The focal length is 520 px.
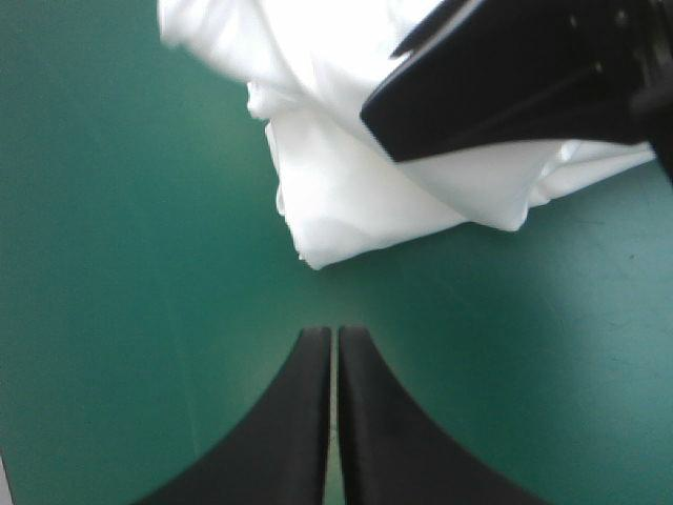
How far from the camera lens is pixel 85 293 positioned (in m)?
0.407

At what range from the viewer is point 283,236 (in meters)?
0.353

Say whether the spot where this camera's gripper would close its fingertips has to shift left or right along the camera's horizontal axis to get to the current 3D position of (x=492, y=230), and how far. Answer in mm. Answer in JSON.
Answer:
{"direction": "right", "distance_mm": 92}

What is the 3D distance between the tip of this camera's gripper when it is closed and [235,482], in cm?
5.9

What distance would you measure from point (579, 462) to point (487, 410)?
0.171 ft

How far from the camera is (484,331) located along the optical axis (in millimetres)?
304

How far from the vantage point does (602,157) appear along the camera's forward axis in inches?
10.58

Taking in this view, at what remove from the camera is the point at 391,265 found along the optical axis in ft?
1.067

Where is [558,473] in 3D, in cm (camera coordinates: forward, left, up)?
(28.5, -12.3, -13.4)

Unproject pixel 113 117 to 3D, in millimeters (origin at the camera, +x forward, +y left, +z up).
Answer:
(412, 172, 86)

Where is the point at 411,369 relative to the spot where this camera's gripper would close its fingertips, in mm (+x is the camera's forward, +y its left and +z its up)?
(197, -47, -56)

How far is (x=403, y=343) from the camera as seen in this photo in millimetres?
320

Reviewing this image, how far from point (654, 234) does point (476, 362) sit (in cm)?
11.7

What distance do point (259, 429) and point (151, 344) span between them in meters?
0.334

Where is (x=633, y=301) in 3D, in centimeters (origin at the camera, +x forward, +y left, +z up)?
(28.0, -16.0, -4.0)

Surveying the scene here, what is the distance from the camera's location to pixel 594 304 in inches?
11.25

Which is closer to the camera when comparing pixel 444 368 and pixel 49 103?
pixel 444 368

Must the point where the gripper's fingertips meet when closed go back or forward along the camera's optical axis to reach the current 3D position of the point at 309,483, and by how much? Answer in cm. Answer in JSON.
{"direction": "back", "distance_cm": 5.7}

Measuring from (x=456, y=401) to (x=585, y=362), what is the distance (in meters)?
0.073

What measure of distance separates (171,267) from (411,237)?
18.8 cm

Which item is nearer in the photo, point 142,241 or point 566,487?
point 566,487

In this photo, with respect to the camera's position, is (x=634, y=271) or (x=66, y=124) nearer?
(x=634, y=271)

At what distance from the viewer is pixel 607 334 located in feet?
0.928

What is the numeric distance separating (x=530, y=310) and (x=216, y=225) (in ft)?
0.704

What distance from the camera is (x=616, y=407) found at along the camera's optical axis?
279mm
